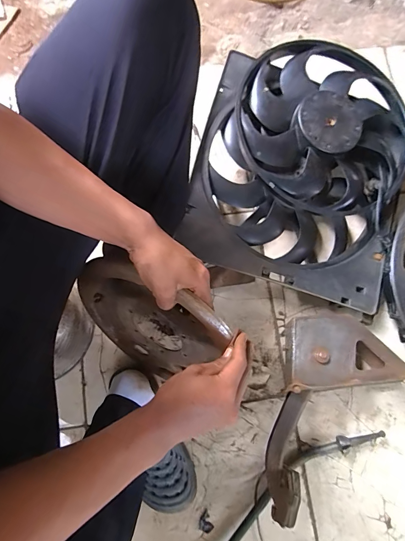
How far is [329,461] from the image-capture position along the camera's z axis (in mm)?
605

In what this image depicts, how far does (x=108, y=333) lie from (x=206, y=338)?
0.768 feet

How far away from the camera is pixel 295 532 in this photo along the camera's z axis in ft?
1.850

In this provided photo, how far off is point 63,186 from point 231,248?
34.2cm

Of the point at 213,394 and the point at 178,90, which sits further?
the point at 178,90

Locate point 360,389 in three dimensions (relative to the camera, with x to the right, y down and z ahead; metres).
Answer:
(0.317, 0.241, 0.646)

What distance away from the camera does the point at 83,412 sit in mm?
636

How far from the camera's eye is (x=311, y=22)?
0.907 meters

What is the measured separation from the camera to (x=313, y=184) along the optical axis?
0.677 m

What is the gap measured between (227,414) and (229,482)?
0.336 meters

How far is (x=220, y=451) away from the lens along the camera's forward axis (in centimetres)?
61.2

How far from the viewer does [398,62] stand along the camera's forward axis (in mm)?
860

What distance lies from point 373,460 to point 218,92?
0.787m

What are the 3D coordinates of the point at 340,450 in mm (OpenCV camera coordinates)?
(255, 334, 587)

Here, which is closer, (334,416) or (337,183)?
(334,416)

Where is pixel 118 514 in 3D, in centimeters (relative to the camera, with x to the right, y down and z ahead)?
(-10.1, 29.5, 37.6)

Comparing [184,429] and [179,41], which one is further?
[179,41]

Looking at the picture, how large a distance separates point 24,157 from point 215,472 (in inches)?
23.50

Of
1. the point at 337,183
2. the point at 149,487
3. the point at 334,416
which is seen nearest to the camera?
the point at 149,487

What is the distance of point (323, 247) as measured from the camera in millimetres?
740

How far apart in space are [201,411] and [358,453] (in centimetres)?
43.7

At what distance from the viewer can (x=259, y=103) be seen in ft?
2.239

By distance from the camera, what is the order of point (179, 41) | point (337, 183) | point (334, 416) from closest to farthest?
point (179, 41), point (334, 416), point (337, 183)
